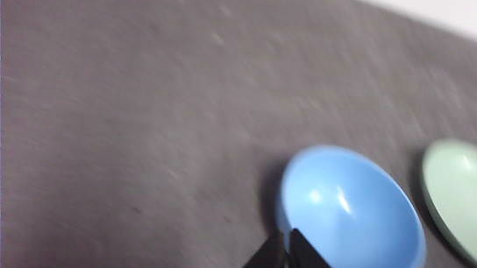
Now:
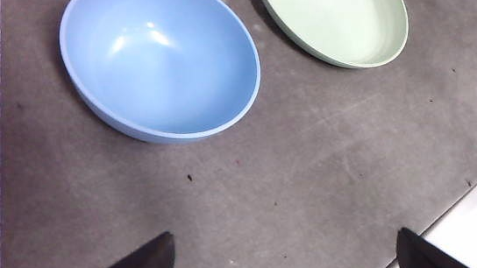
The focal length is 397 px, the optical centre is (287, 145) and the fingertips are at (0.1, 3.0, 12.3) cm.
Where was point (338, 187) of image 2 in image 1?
out of view
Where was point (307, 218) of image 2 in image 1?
out of view
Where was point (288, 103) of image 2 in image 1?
out of view
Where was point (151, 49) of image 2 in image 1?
[335, 211]
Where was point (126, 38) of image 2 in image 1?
[320, 197]
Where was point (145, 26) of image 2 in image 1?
[337, 193]
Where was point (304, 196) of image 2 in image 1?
out of view
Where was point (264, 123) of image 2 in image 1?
out of view
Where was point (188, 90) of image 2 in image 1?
[352, 251]
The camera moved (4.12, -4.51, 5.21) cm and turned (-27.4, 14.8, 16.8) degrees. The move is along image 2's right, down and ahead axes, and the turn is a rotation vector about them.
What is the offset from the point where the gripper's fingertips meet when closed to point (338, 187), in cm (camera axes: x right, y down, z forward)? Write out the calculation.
Same point in image 1: out of view, so can't triangulate
Depth by eye: about 37.1 cm
Right of the camera = (x - centre x) * depth / focal length = (338 - 287) * 37.1 / 397 = 4.8 cm
Down from the camera = (y - centre y) * depth / focal length = (187 - 145) * 37.1 / 397 = 3.9 cm
Offset = (right, down, depth) - fingertips = (4.8, 3.9, 37.1) - (0.1, 3.0, 12.3) = (4.7, 0.9, 24.8) cm
Between the fingers? no
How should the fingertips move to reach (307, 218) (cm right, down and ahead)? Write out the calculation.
Same point in image 1: out of view, so can't triangulate
Depth by eye: about 34.3 cm
Right of the camera = (x - centre x) * depth / focal length = (307 - 287) * 34.3 / 397 = 1.7 cm
Down from the camera = (y - centre y) * depth / focal length = (218 - 145) * 34.3 / 397 = 6.3 cm
Offset = (right, down, depth) - fingertips = (1.7, 6.3, 34.3) - (0.1, 3.0, 12.3) = (1.6, 3.3, 22.0) cm
Between the fingers? no
